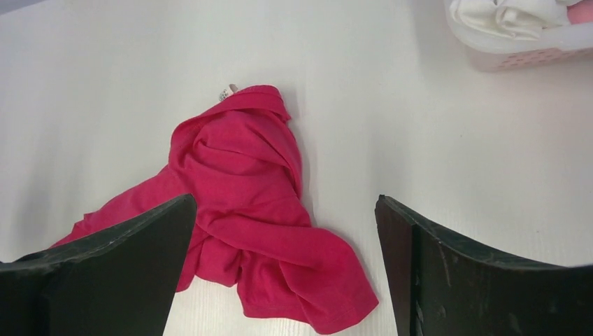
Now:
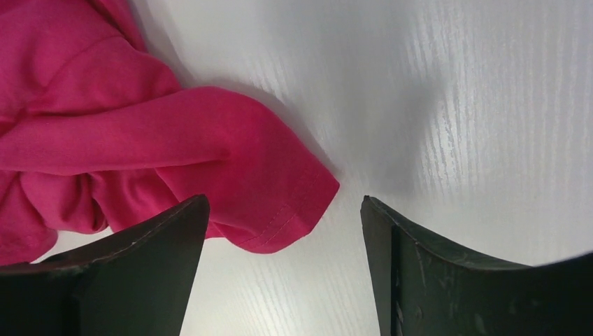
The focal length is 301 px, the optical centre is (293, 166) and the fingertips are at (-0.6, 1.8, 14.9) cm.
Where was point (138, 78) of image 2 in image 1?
[296, 216]
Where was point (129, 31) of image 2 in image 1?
[299, 195]
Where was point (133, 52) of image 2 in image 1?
[299, 204]
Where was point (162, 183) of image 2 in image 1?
[279, 271]
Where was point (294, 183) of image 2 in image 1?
[355, 293]
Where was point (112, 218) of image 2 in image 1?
[244, 281]
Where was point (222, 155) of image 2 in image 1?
[317, 266]
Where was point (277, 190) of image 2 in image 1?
[347, 292]
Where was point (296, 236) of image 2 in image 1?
[349, 324]
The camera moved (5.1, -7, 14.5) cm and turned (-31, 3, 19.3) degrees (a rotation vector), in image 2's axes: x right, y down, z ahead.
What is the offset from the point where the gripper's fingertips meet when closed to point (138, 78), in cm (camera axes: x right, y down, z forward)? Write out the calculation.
Same point in image 1: (296, 216)
Lens distortion: small
Without the rotation = (296, 216) rotated by (31, -3, -19.3) degrees = (268, 49)
Disparity in x = 268 - 138 = 130 px
Pixels from centre = 268 - 293 = -25 px
Depth = (focal length × move right - pixels from centre × move ahead) / disparity = (301 × 5.1 - (-25) × 14.5) / 130 = (1535.1 - (-362.5)) / 130 = 1897.6 / 130 = 14.6 cm
Right of the camera = (x - centre x) × depth / focal length = (138 - 293) × 14.6 / 301 = -7.5 cm
Down from the camera = (y - centre y) × depth / focal length = (78 - 166) × 14.6 / 301 = -4.3 cm
Offset = (right, down, depth) - fingertips = (-7.5, -4.3, 14.6) - (-0.6, 1.8, 14.9) = (-6.9, -6.1, -0.3) cm
Between the fingers? no
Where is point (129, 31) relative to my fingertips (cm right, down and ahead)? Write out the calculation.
Same point in image 1: (299, 195)
Lens distortion: small
Without the rotation = (299, 195) rotated by (31, -3, -19.3) degrees = (263, 25)
Disparity in x = 263 - 129 = 134 px
Pixels from centre = 263 - 293 = -30 px
Depth = (focal length × move right - pixels from centre × move ahead) / disparity = (301 × 5.1 - (-30) × 14.5) / 134 = (1535.1 - (-435)) / 134 = 1970.1 / 134 = 14.7 cm
Right of the camera = (x - centre x) × depth / focal length = (129 - 293) × 14.7 / 301 = -8.0 cm
Down from the camera = (y - centre y) × depth / focal length = (31 - 166) × 14.7 / 301 = -6.6 cm
Offset = (right, down, depth) - fingertips = (-8.0, -6.6, 14.7) - (-0.6, 1.8, 14.9) = (-7.4, -8.4, -0.2) cm
Between the fingers? no
